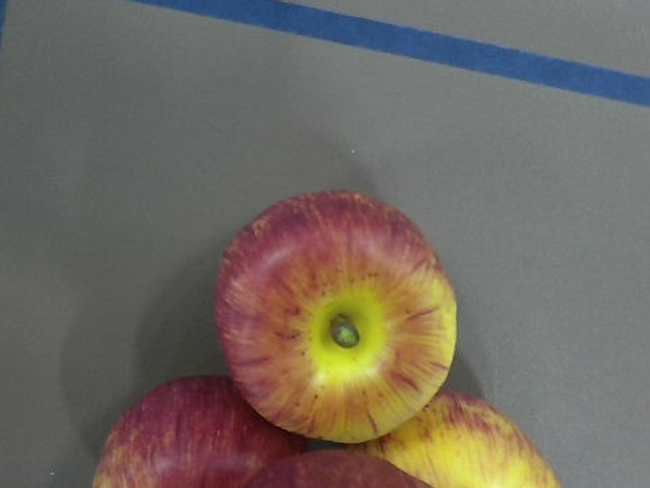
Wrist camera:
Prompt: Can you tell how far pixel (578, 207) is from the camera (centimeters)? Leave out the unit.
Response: 22.4

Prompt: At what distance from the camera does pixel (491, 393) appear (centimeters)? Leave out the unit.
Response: 23.2

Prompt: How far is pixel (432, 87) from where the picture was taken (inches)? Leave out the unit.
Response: 8.4

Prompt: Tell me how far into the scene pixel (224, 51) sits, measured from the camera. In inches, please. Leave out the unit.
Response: 8.2

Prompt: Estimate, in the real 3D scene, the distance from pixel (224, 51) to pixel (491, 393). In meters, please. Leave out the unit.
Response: 0.154

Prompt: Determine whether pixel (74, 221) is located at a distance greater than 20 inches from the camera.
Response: No.

